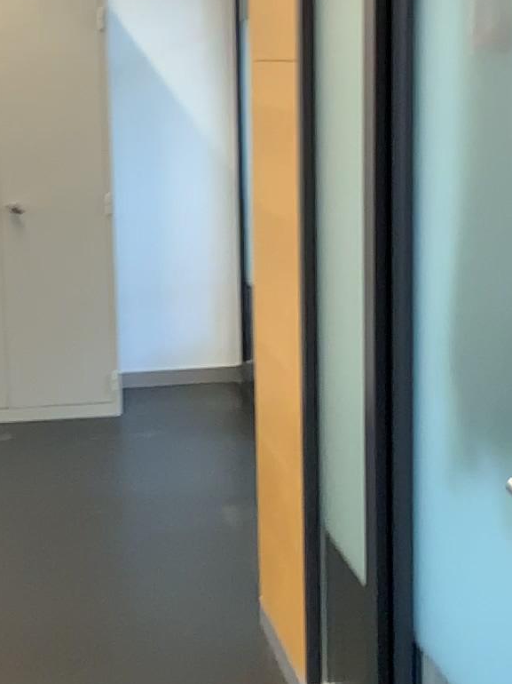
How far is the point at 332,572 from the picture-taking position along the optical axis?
319 cm

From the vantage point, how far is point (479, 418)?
226 cm

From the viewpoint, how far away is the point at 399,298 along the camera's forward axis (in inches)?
99.9

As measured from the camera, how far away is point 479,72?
221cm

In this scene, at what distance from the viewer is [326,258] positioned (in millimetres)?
3061

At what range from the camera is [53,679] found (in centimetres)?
371

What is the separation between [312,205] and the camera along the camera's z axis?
319cm

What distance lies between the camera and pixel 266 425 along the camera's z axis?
3.66 m
